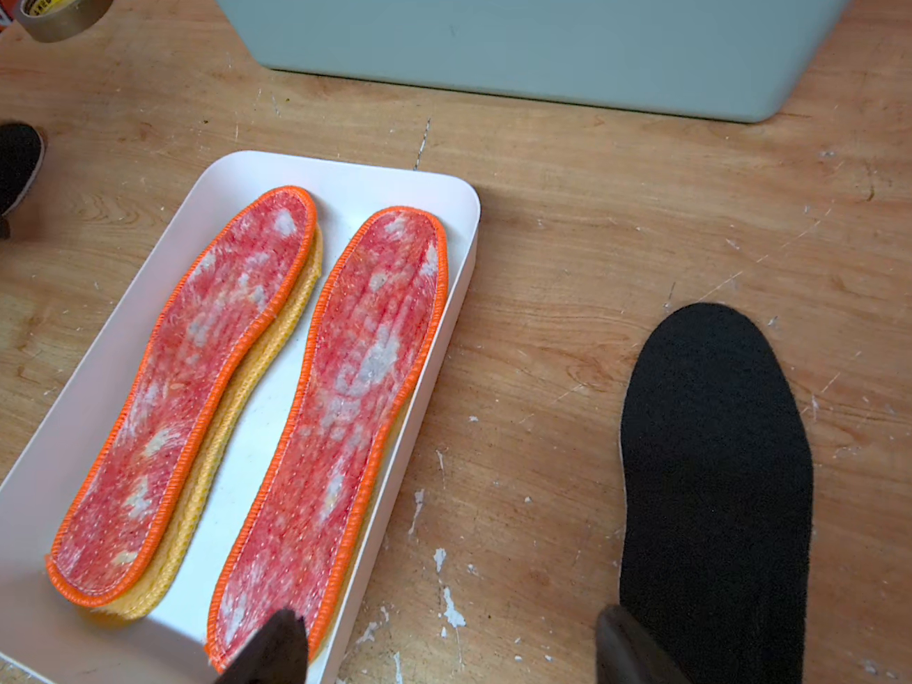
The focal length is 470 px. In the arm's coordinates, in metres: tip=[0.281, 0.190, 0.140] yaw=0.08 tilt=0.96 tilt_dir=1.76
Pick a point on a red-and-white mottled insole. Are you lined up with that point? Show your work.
Red-and-white mottled insole: pixel (221, 308)
Going straight down, the gripper lands at: (493, 634)
Offset right in the picture: about -0.153 m
Offset up in the picture: about 0.157 m
Picture right, in the arm's axes = (cos(yaw), sin(yaw)) = (cos(0.08), sin(0.08)) = (0.997, 0.080)
Picture up, in the arm's axes = (-sin(yaw), cos(yaw)) = (-0.080, 0.997)
Move = offset right * picture right + offset up * picture up = -0.153 * (0.997, 0.080) + 0.157 * (-0.080, 0.997) = (-0.165, 0.144) m
New position = tip + move = (0.281, 0.190) + (-0.165, 0.144) = (0.116, 0.334) m
Distance to move = sqrt((-0.165)^2 + 0.144^2) = 0.219 m
Lined up (within 0.02 m)? 0.219 >= 0.02, so no
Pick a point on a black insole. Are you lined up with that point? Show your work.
Black insole: pixel (719, 470)
Going straight down, the gripper lands at: (493, 634)
Offset right in the picture: about 0.106 m
Offset up in the picture: about 0.063 m
Picture right, in the arm's axes = (cos(yaw), sin(yaw)) = (cos(0.08), sin(0.08)) = (0.997, 0.080)
Picture up, in the arm's axes = (-sin(yaw), cos(yaw)) = (-0.080, 0.997)
Move = offset right * picture right + offset up * picture up = 0.106 * (0.997, 0.080) + 0.063 * (-0.080, 0.997) = (0.101, 0.071) m
New position = tip + move = (0.281, 0.190) + (0.101, 0.071) = (0.382, 0.261) m
Distance to move = sqrt(0.101^2 + 0.071^2) = 0.123 m
Lined up (within 0.02 m)? 0.123 >= 0.02, so no
